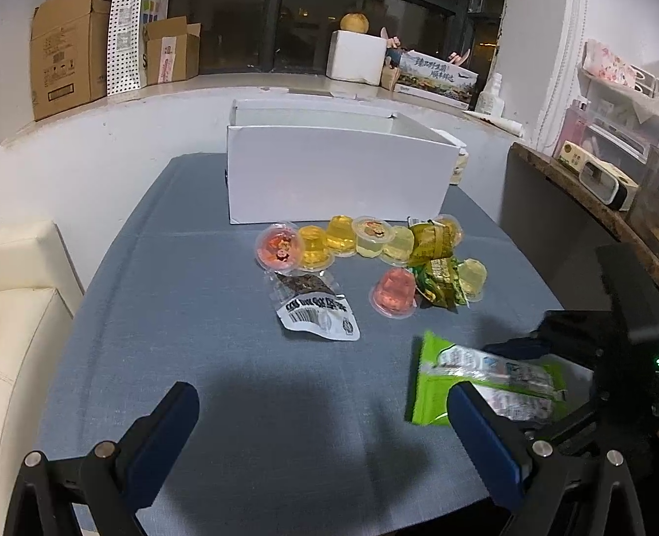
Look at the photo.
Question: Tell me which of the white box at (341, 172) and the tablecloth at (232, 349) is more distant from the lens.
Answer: The white box

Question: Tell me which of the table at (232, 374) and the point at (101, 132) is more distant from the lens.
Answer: The point at (101, 132)

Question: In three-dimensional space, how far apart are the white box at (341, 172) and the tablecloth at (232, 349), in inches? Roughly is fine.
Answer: 9 inches

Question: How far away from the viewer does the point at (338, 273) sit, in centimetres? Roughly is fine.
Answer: 30 centimetres

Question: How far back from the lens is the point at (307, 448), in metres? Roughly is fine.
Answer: 0.17 metres

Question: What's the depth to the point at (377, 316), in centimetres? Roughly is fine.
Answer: 26 centimetres

